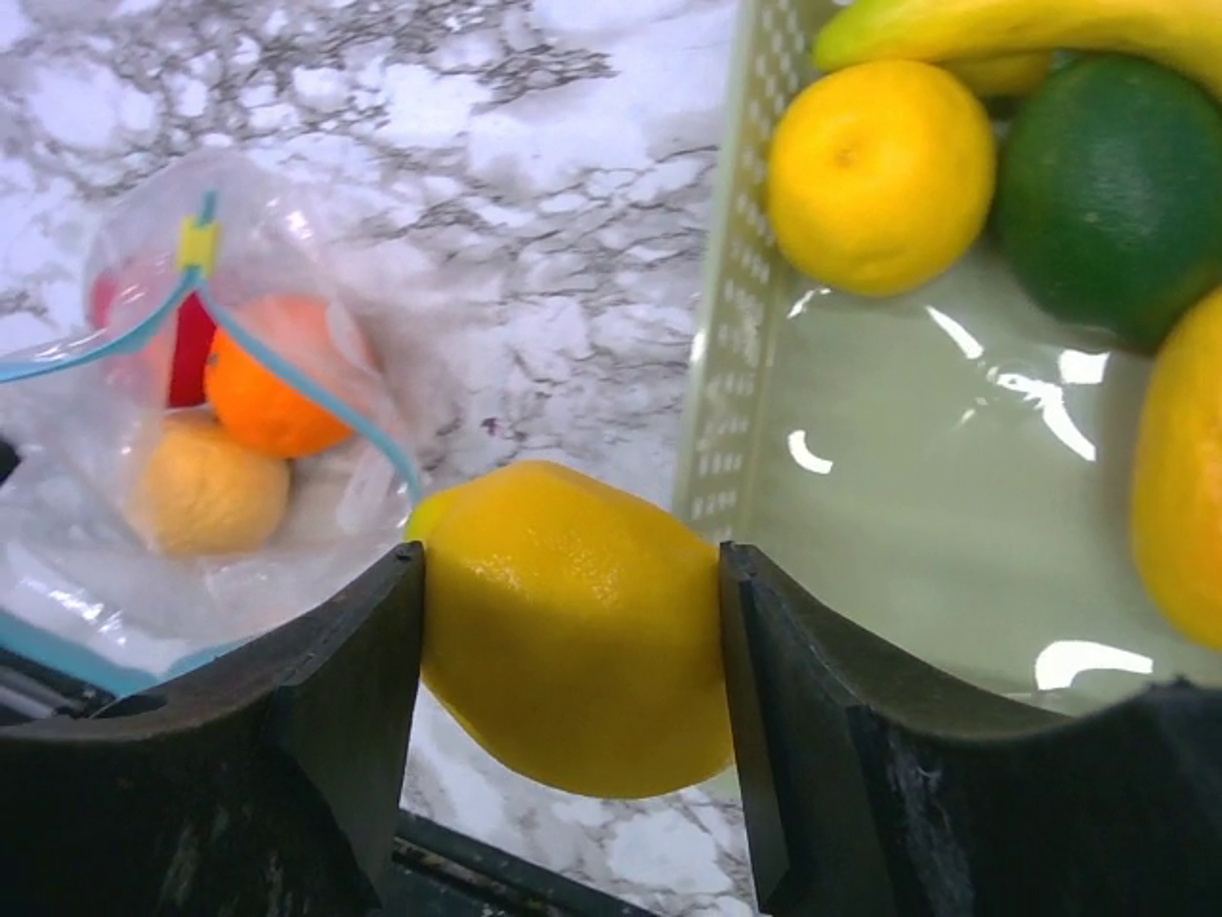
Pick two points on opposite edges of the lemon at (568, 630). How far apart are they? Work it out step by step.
Actual size: about 6.1 cm
Endpoints: (556, 464), (580, 793)
Apparent size = sqrt((580 - 556)^2 + (793 - 464)^2) = 330 px
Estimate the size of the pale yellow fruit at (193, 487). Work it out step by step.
Actual size: about 6.6 cm
Endpoints: (145, 466), (278, 524)
Apparent size = sqrt((278 - 145)^2 + (524 - 466)^2) = 145 px
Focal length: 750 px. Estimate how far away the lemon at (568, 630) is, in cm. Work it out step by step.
Depth = focal length * actual size / apparent size = 750 * 6.1 / 330 = 13.9 cm
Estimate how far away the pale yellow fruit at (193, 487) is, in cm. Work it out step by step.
Depth = focal length * actual size / apparent size = 750 * 6.6 / 145 = 34.1 cm
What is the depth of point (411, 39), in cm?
37.0
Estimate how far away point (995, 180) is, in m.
0.241
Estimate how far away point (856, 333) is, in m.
0.304
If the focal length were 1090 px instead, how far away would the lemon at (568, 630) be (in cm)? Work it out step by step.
Depth = focal length * actual size / apparent size = 1090 * 6.1 / 330 = 20.1 cm
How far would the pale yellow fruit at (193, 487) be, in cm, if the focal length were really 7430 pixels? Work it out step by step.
Depth = focal length * actual size / apparent size = 7430 * 6.6 / 145 = 338.2 cm
